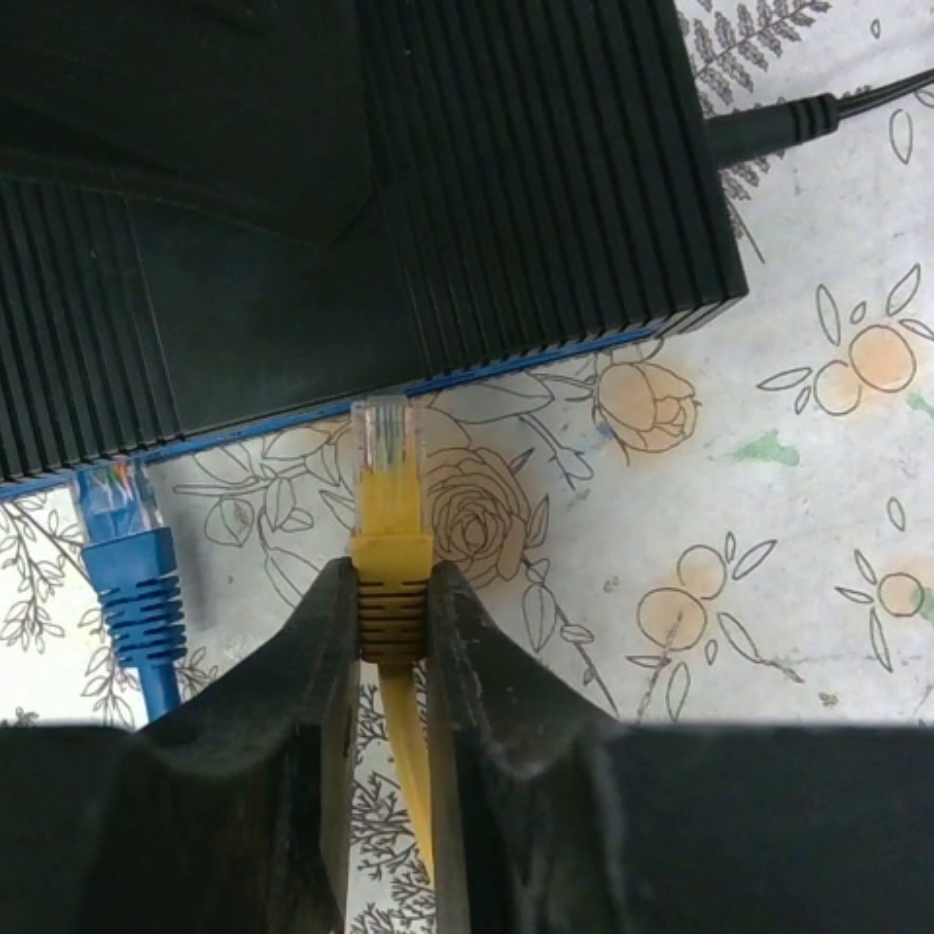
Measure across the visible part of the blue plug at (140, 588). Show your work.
Real span ≈ 1.2 cm
Edges: (100, 599), (175, 580)
Span in the image = √((175 − 100)² + (599 − 580)²) = 77 px
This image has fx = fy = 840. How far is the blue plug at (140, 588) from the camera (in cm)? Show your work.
Distance = focal length × real span / span in the image = 840 × 1.2 / 77 = 13.1 cm
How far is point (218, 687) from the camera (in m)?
0.090
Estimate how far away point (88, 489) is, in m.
0.133
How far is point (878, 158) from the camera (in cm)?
15.3
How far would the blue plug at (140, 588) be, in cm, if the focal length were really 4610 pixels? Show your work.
Distance = focal length × real span / span in the image = 4610 × 1.2 / 77 = 71.8 cm
